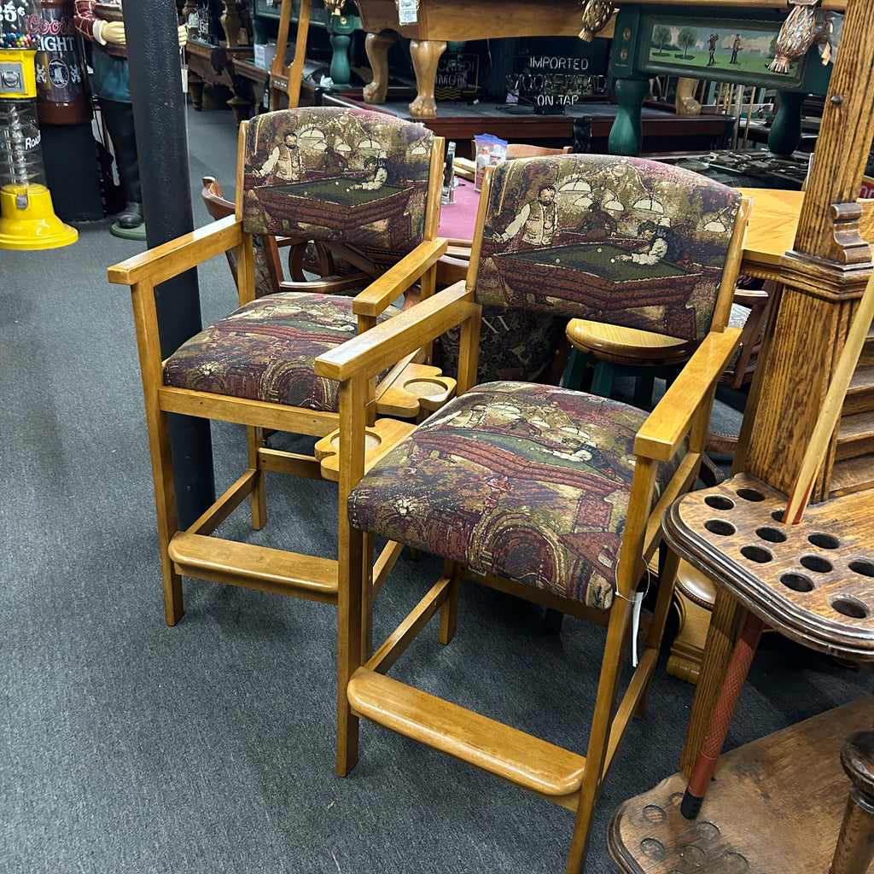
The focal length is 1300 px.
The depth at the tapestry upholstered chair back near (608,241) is 263 cm.
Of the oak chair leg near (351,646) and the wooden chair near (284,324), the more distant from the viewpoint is the wooden chair.
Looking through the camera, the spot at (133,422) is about 396 cm away.
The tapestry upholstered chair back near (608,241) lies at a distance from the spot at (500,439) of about 48 cm.
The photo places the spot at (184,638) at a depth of 299 cm.
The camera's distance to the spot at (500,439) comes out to 251 cm.
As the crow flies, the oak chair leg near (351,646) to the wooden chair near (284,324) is 83 cm.
